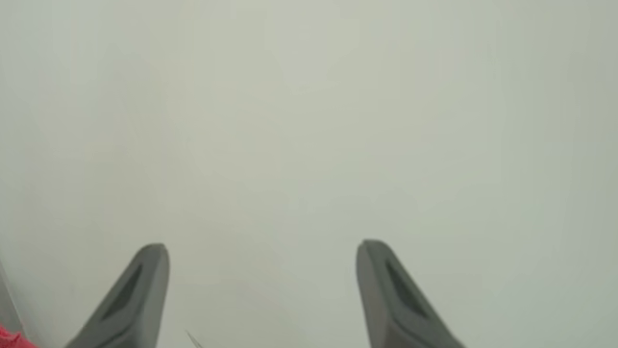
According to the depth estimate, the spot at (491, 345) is 458 mm from the camera.
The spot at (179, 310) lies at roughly 577 mm from the camera.
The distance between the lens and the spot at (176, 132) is 489 mm.
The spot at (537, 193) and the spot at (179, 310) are 413 mm apart.
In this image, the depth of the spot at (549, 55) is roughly 366 mm.
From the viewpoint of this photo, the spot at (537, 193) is 400 mm away.
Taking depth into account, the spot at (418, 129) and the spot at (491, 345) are 218 mm apart.
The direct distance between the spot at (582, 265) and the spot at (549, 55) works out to 169 mm.
